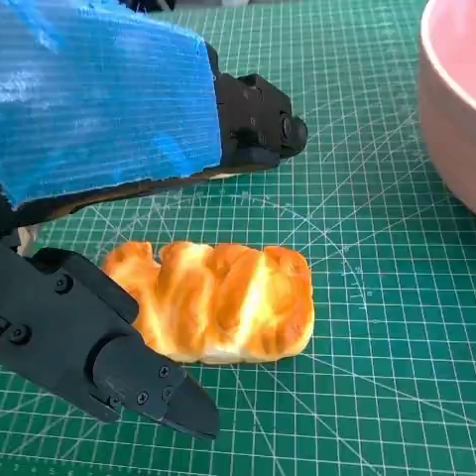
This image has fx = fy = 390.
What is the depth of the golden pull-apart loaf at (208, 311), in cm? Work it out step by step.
True size: about 5.8 cm
Opposite edges: (208, 245), (208, 362)
Apparent size = 362 - 245 = 117 px
Depth = focal length * true size / apparent size = 390 * 5.8 / 117 = 19.3 cm
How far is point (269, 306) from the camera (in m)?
0.18
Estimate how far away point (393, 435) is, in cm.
17.6
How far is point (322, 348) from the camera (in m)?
0.20
